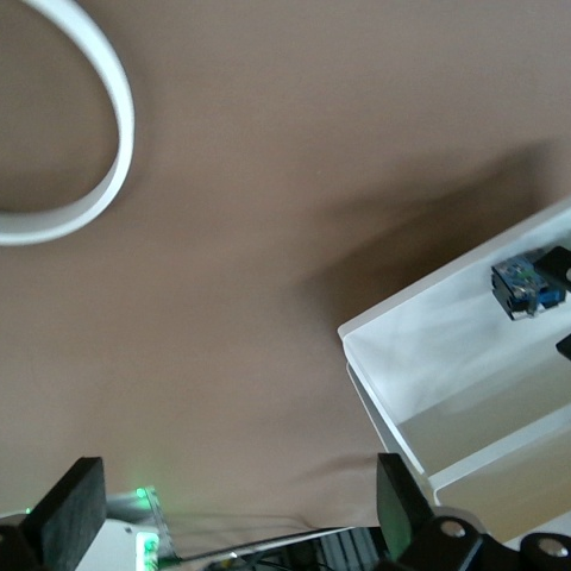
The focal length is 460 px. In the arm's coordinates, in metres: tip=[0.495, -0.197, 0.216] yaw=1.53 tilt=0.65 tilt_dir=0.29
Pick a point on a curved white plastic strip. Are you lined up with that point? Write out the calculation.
Curved white plastic strip: pixel (113, 179)
Going straight down, the gripper lands at: (182, 183)
Error right in the picture ≈ -0.044 m
Error up in the picture ≈ 0.019 m
Picture right, in the arm's axes = (cos(yaw), sin(yaw)) = (cos(1.53), sin(1.53)) = (0.041, 0.999)
Picture up, in the arm's axes = (-sin(yaw), cos(yaw)) = (-0.999, 0.041)
Move = error right × picture right + error up × picture up = -0.044 × (0.041, 0.999) + 0.019 × (-0.999, 0.041) = (-0.021, -0.043) m
New position = tip + move = (0.495, -0.197) + (-0.021, -0.043) = (0.474, -0.240) m
Distance to move = √((-0.021)² + (-0.043)²) = 0.048 m
Lined up (within 0.02 m)? 0.048 ≥ 0.02, so no
